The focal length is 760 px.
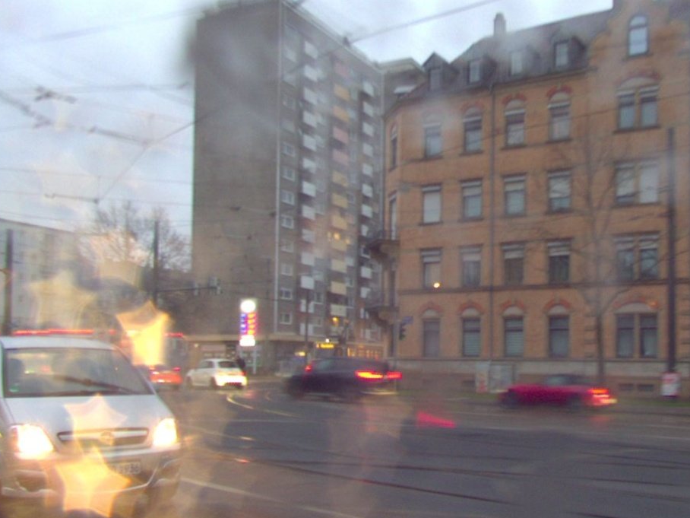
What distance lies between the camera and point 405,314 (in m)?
40.5

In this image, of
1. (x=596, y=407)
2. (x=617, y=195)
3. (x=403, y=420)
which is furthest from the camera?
(x=617, y=195)

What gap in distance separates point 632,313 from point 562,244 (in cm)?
676

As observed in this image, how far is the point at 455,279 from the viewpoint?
128ft

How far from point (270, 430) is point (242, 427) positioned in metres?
1.34

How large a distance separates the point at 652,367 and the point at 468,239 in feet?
36.9

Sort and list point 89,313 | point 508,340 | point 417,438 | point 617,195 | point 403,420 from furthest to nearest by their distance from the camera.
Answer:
point 89,313 → point 508,340 → point 617,195 → point 403,420 → point 417,438

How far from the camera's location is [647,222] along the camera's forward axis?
33592 mm

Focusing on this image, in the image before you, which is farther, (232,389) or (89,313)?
(89,313)

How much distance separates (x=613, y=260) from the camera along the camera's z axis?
113 ft

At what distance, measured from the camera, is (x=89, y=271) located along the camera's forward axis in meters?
58.4

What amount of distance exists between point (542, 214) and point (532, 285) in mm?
3423

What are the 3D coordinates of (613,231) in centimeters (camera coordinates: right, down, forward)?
(1250, -126, 3448)

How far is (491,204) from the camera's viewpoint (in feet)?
126

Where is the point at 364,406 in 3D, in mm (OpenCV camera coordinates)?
(673, 4783, 25125)

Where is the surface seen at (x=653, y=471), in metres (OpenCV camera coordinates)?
(4.27, 2.85, 9.97)

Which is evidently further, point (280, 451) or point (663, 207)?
point (663, 207)

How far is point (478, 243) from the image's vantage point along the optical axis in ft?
126

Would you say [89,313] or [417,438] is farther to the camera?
[89,313]

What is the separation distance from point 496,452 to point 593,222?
2548 cm

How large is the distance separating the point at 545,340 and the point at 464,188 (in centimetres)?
888

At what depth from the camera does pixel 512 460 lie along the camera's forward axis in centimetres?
1095

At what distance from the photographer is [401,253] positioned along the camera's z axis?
135 feet
